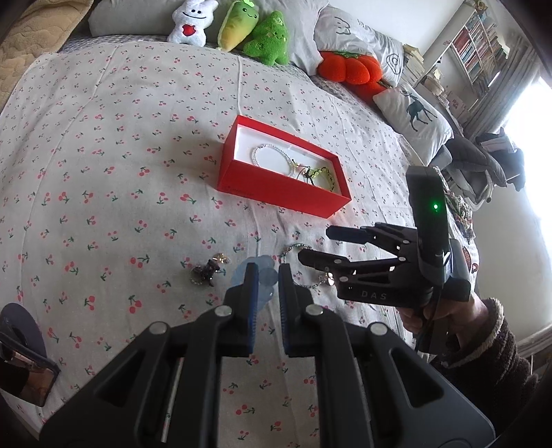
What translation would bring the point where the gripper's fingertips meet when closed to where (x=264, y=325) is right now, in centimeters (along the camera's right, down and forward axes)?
(-0.2, 7.3, 6.1)

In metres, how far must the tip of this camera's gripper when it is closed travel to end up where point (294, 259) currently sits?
0.131

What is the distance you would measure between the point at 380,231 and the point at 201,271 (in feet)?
0.656

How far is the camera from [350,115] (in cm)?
56.6

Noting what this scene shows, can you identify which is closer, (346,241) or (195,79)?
(346,241)

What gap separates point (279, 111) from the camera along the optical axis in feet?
1.337

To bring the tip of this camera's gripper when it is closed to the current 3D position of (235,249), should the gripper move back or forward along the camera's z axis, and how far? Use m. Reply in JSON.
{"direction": "forward", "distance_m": 0.094}

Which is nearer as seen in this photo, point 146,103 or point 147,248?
point 147,248

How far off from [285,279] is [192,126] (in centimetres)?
27.6

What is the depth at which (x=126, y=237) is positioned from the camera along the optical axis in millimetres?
176

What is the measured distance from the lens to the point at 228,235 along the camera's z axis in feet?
0.748

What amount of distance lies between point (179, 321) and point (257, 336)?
0.246 feet

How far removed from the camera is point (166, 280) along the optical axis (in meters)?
0.177

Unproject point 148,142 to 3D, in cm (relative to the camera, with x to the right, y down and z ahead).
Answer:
(-15.9, -10.1, 24.2)

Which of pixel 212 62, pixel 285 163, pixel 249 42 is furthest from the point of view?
pixel 249 42

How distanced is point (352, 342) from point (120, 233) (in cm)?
21.1

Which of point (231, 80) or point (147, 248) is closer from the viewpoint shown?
point (147, 248)

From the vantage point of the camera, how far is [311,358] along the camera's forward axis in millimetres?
186

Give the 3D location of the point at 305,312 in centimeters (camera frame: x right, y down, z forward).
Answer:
(1.5, 3.7, 7.7)

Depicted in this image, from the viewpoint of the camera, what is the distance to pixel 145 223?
19.1 cm

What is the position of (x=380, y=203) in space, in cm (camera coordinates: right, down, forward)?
(25.3, -3.1, 42.2)

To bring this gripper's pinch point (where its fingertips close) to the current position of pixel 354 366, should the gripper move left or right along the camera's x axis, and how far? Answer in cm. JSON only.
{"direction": "right", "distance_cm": 2.7}

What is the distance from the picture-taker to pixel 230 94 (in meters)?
0.369

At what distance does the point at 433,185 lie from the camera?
0.112m

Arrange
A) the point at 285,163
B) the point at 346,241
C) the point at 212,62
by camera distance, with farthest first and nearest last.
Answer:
the point at 212,62, the point at 285,163, the point at 346,241

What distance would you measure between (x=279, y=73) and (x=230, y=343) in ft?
1.875

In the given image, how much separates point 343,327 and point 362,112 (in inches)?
28.67
